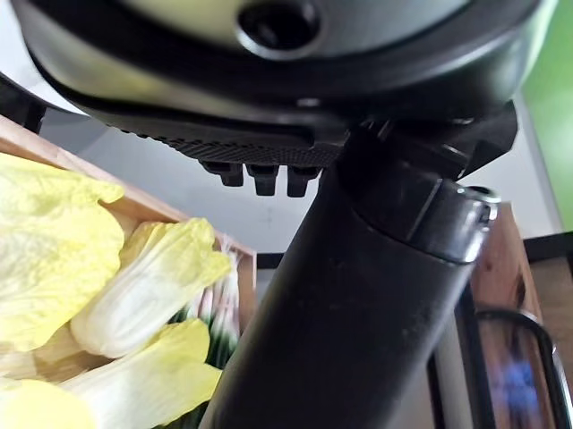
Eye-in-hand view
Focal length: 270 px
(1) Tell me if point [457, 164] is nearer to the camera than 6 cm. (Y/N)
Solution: Y.
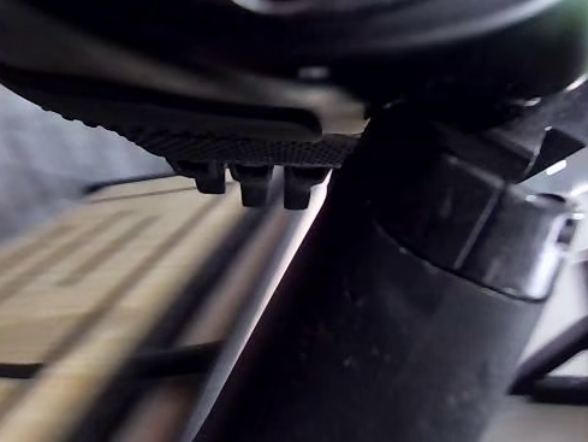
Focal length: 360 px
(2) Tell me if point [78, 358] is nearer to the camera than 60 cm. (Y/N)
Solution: Y.
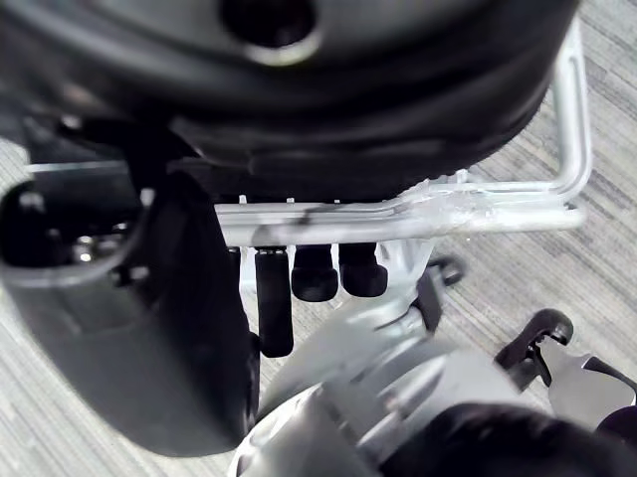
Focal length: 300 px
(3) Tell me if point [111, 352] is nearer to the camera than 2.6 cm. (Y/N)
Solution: N.
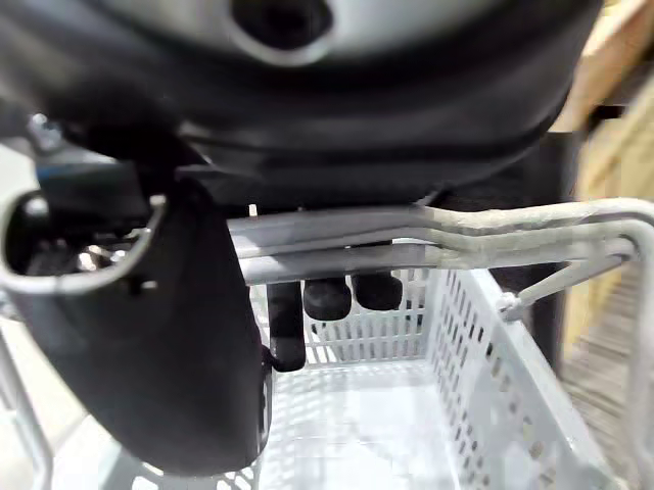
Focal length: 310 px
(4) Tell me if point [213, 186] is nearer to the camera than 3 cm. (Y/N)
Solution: N.
